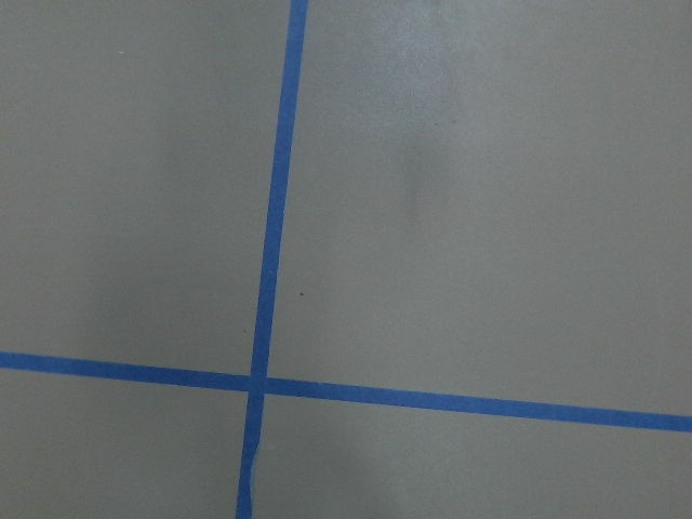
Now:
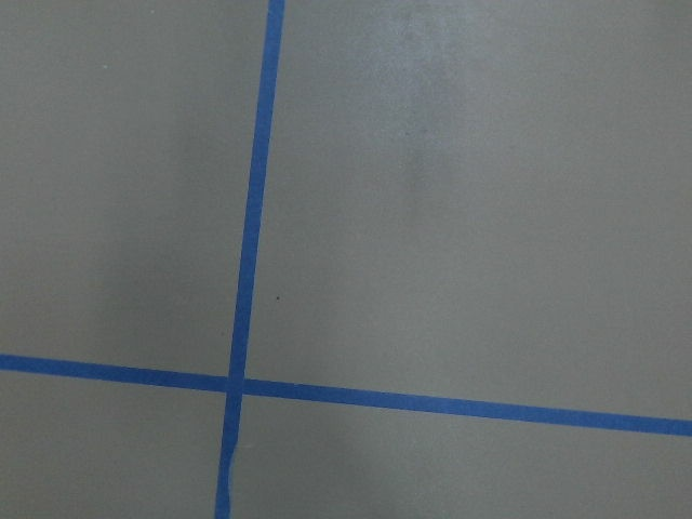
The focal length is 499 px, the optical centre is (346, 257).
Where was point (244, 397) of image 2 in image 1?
[268, 396]
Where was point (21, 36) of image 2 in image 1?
[31, 19]
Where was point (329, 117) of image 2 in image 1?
[355, 106]
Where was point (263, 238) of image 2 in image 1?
[286, 232]
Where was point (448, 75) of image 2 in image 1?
[478, 63]
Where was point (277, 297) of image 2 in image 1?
[301, 293]
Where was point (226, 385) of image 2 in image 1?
[248, 384]
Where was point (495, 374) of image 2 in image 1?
[526, 372]
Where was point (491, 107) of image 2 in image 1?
[522, 97]
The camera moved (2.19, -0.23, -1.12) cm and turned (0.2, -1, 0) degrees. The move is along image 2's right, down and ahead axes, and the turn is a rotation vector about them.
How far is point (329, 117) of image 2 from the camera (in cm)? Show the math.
In image 1: (355, 106)
Lens distortion: small
With the camera's turn undone = (355, 106) rotated by (-0.2, 1, 0) degrees = (364, 108)
Disparity in x = 364 − 329 = 35 px
Pixels from centre = 364 − 346 = 18 px
Depth = (focal length × move right − pixels from centre × move ahead) ÷ disparity = (499 × 2.19 − 18 × (-1.12)) ÷ 35 = (1092.81 − (-20.16)) ÷ 35 = 1112.97 ÷ 35 = 31.8 cm
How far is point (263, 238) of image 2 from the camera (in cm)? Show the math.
In image 1: (286, 232)
Lens distortion: small
With the camera's turn undone = (286, 232) rotated by (-0.2, 1, 0) degrees = (295, 234)
Disparity in x = 295 − 263 = 32 px
Pixels from centre = 295 − 346 = -51 px
Depth = (focal length × move right − pixels from centre × move ahead) ÷ disparity = (499 × 2.19 − (-51) × (-1.12)) ÷ 32 = (1092.81 − 57.12) ÷ 32 = 1035.69 ÷ 32 = 32.4 cm
